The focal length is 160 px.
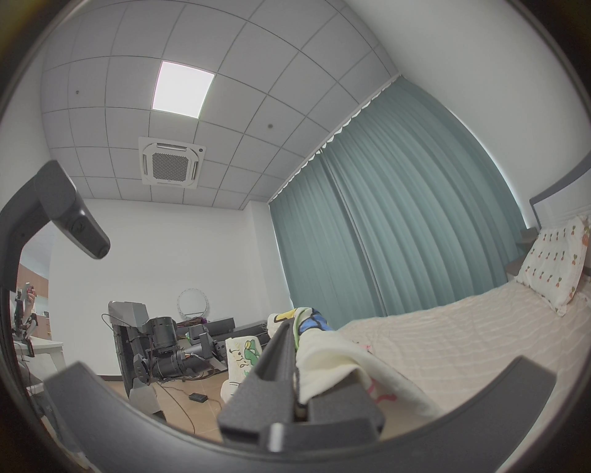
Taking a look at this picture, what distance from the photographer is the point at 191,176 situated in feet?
7.009

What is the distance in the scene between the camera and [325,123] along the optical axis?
6.422 ft

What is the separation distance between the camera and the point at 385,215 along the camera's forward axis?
1634 mm

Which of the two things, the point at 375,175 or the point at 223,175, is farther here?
the point at 223,175

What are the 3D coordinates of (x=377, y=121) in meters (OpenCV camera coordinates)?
(1.050, -1.476, 1.623)

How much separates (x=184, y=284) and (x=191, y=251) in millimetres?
581

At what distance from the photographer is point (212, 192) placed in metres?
2.676

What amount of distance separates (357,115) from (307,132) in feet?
2.509

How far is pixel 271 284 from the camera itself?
274.3cm

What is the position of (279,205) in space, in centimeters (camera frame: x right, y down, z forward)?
(-33.0, -63.4, 321.2)

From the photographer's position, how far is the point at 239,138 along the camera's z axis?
1.861m

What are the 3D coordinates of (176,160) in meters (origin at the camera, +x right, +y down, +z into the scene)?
(-1.653, -1.062, 1.766)

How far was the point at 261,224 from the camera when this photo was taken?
123.78 inches

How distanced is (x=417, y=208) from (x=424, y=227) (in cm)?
20.3

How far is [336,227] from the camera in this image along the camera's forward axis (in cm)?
215.0

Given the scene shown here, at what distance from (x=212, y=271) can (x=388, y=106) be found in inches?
142.07

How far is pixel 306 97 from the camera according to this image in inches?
60.72

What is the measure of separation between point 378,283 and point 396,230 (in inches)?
24.87

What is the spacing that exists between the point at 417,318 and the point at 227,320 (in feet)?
7.564

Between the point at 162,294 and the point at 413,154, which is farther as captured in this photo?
the point at 162,294

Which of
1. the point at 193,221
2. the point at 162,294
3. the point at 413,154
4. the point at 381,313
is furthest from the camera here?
the point at 193,221

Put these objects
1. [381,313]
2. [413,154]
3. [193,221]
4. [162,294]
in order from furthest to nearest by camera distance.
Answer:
[193,221], [162,294], [381,313], [413,154]

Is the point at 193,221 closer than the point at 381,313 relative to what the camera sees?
No
